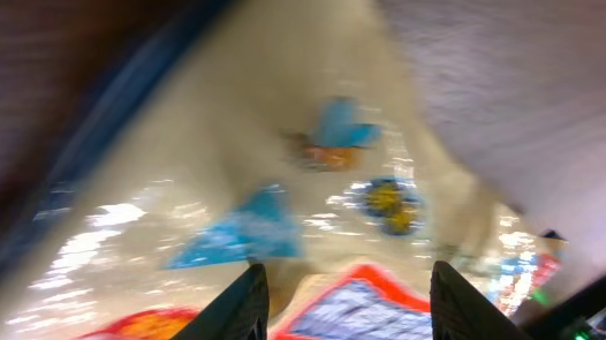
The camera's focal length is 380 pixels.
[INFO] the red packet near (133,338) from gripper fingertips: 8 cm
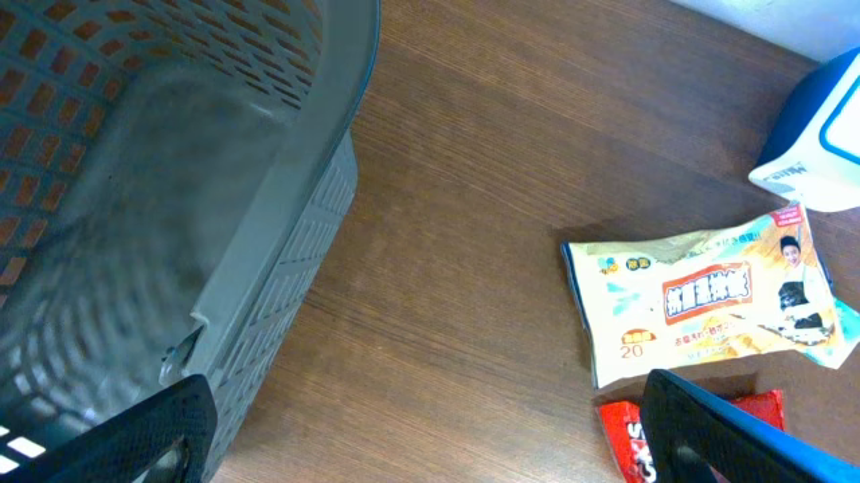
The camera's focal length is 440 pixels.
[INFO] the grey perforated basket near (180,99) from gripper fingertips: 42 cm
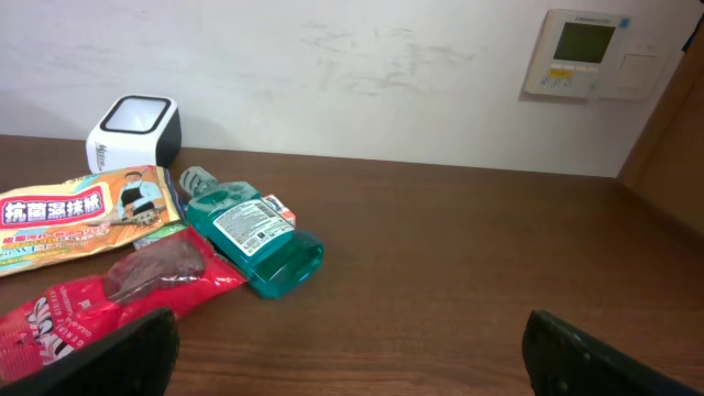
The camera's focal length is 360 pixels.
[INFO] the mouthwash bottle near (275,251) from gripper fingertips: 25 cm
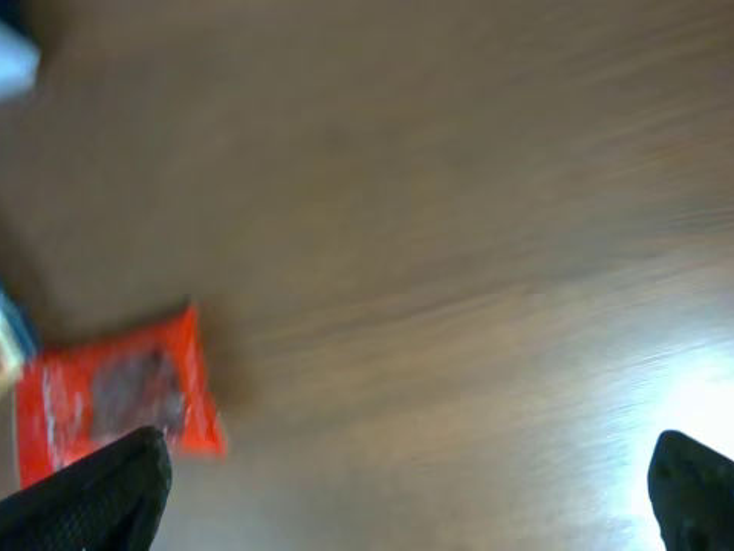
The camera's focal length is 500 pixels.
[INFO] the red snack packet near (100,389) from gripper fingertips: 37 cm
